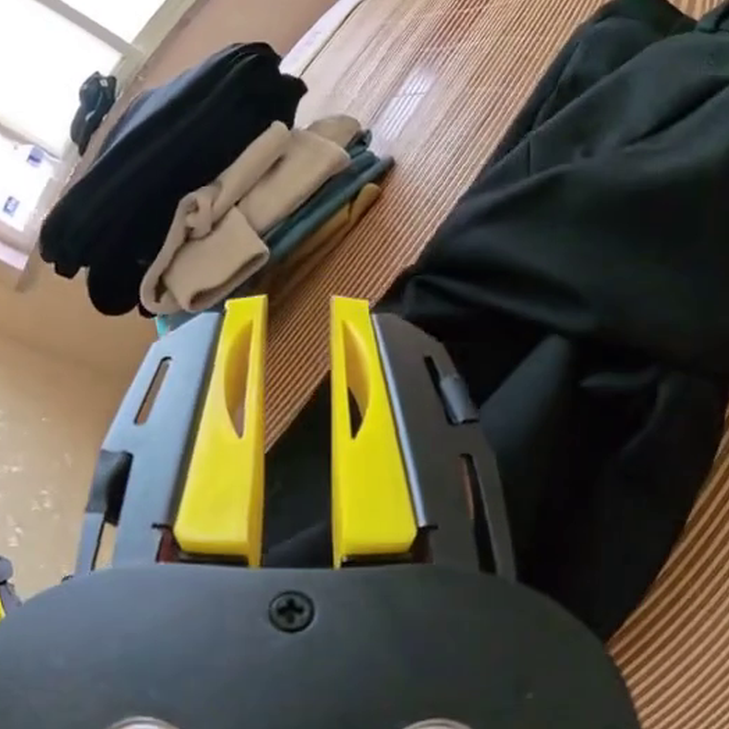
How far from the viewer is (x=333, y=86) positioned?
0.543 metres

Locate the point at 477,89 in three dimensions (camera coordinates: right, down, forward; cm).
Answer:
(13.4, -28.2, 34.7)

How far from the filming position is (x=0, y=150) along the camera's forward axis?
82.8 cm

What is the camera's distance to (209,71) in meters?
0.313

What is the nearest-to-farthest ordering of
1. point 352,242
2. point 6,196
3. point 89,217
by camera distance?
point 89,217 → point 352,242 → point 6,196

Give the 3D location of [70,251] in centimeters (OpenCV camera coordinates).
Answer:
(-29.0, -10.7, 30.3)

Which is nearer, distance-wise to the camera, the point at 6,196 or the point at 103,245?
the point at 103,245

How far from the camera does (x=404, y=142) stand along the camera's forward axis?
0.395 metres

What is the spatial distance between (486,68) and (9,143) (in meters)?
1.517

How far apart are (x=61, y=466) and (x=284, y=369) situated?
1057mm

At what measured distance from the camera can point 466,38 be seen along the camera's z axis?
0.379 meters

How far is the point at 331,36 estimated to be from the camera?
629 millimetres

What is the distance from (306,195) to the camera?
0.369 meters

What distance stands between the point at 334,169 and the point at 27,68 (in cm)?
141.0

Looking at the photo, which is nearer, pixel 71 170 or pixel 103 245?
pixel 103 245

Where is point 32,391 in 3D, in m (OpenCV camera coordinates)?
(-1.143, 0.136, 1.047)

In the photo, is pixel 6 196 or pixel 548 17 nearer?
pixel 548 17

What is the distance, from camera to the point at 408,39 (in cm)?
45.5

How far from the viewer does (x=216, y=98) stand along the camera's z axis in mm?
318

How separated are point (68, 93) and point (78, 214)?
1.236 meters

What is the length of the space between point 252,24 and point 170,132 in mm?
1132

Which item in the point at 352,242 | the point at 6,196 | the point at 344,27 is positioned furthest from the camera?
the point at 6,196

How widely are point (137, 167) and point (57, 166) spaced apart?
3.814 feet
